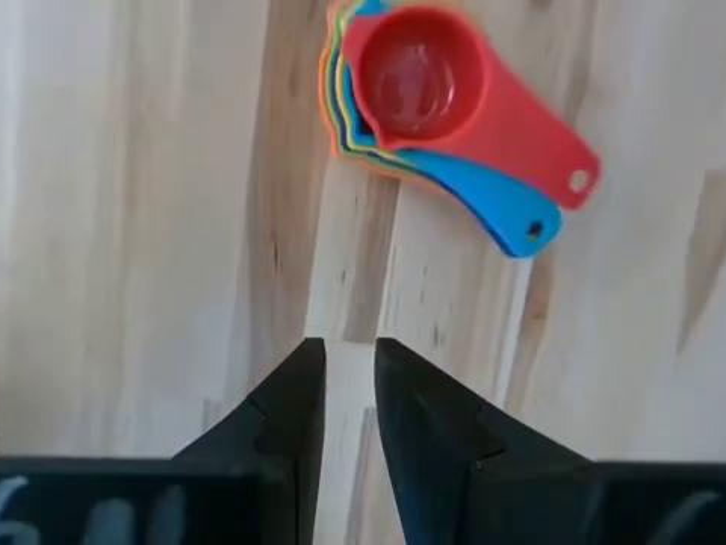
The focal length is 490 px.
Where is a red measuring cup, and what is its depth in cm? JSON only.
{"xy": [446, 105], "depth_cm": 23.2}
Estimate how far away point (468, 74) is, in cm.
22.2
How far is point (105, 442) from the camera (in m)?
0.309
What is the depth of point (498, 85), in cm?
21.5
